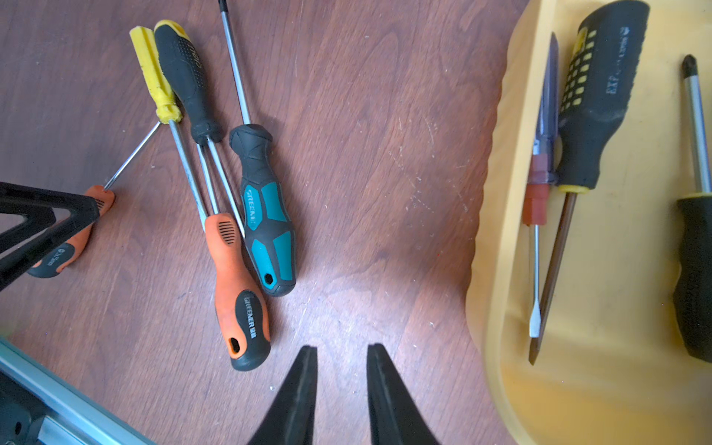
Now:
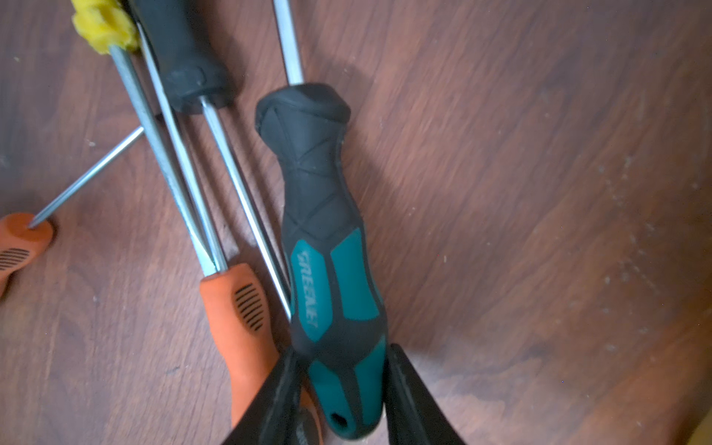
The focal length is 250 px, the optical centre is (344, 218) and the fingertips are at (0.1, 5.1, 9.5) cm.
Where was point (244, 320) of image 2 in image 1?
[222, 237]
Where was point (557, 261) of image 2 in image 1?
[380, 201]
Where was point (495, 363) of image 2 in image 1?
[361, 265]
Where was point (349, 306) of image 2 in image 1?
[270, 213]
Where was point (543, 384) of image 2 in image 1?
[389, 276]
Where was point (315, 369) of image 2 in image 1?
[255, 245]
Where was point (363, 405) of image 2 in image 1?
[280, 266]
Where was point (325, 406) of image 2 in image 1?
[261, 270]
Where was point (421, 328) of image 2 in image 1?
[319, 248]
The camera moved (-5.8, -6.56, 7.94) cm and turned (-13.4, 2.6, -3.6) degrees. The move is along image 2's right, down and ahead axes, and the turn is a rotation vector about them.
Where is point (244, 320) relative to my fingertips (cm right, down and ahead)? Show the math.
Same point in image 1: (222, 237)
Lens distortion: small
With the camera's turn undone = (222, 237) rotated by (13.4, -2.6, 3.6) degrees = (207, 170)
Shift in y = 170 - 320 = -150 px
Pixels from centre = 170 - 218 = -48 px
Depth = (focal length * move down - pixels from centre * move ahead) / shift = (250 * (-6.56) - (-48) * 7.94) / (-150) = (-1640 - (-381.12)) / (-150) = -1258.88 / (-150) = 8.4 cm
Right of the camera ~ -3.3 cm
Down from the camera ~ 3.2 cm
From the fingertips = (right, down, depth) - fingertips = (-3.3, 3.2, 8.4) - (0.1, 5.1, 9.5) = (-3.4, -1.9, -1.1) cm
Is that point where the fingertips would close? no
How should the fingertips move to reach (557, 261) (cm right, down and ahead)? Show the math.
Same point in image 1: (380, 201)
Lens distortion: small
With the camera's turn undone = (380, 201) rotated by (13.4, -2.6, 3.6) degrees = (373, 143)
Shift in x = 373 - 557 = -184 px
Pixels from centre = 373 - 344 = 29 px
Depth = (focal length * move right - pixels from centre * move ahead) / shift = (250 * (-5.8) - 29 * 7.94) / (-184) = (-1450 - 230.26) / (-184) = -1680.26 / (-184) = 9.1 cm
Right of the camera = (x - centre x) * depth / focal length = (557 - 344) * 9.1 / 250 = 7.8 cm
Down from the camera = (y - centre y) * depth / focal length = (261 - 218) * 9.1 / 250 = 1.6 cm
From the fingertips = (right, down, depth) - fingertips = (7.8, 1.6, 9.1) - (0.1, 5.1, 9.5) = (7.7, -3.5, -0.4) cm
Is that point where the fingertips would close? no
